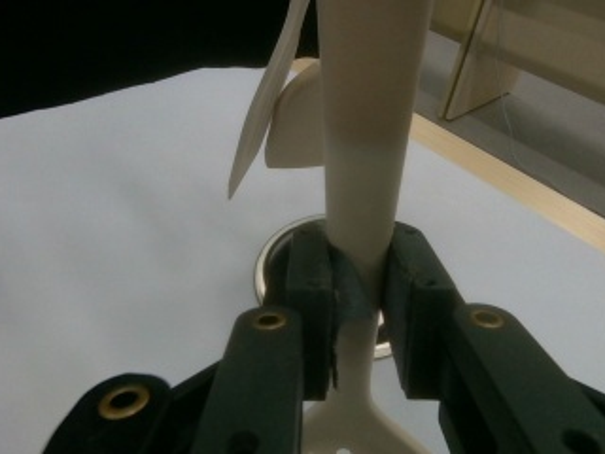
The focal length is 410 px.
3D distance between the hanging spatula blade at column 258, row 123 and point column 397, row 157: 182 mm.
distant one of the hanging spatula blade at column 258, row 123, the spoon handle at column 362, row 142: The hanging spatula blade.
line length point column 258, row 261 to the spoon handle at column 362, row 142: 272 mm.
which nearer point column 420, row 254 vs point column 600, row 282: Point column 420, row 254.
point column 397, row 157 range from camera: 79 mm.
